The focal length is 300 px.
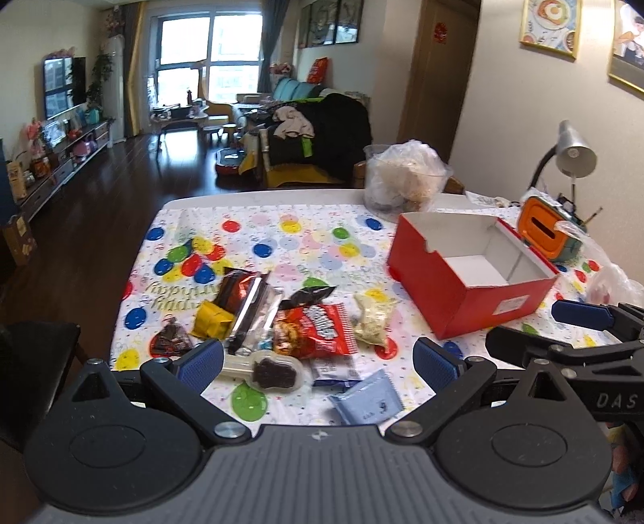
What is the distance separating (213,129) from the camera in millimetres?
3580

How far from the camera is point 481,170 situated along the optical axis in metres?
1.236

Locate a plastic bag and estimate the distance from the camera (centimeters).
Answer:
(405, 181), 65.4 centimeters

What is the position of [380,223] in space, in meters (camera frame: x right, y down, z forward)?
(0.148, -0.107, 0.704)

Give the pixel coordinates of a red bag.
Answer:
(318,331)

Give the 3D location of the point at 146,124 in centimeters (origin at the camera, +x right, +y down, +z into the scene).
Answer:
(-271.2, -226.0, 378.9)

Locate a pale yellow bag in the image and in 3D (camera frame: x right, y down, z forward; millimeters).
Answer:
(372, 319), at (73, 68, 400)

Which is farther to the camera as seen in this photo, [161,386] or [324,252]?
[324,252]

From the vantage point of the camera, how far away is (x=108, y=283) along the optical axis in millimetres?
1409

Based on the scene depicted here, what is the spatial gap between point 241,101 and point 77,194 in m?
2.895

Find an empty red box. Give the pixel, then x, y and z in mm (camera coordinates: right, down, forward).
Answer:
[475,298], at (222, 43, 386)

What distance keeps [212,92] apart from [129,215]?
10.537 ft

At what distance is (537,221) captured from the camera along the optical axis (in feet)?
2.264

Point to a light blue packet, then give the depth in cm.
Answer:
(368, 401), 32.4 cm

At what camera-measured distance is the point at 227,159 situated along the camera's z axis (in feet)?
8.882

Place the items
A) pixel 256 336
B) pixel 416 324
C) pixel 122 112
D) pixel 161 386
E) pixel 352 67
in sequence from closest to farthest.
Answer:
pixel 161 386
pixel 256 336
pixel 416 324
pixel 352 67
pixel 122 112

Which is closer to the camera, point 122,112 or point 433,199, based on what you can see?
point 433,199

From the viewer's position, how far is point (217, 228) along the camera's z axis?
2.005ft

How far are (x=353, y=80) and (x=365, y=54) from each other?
0.287m

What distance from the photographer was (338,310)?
0.428m

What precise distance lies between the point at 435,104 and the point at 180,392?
9.323 feet

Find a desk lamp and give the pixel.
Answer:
[572,151]

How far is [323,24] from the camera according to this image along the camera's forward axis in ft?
8.643
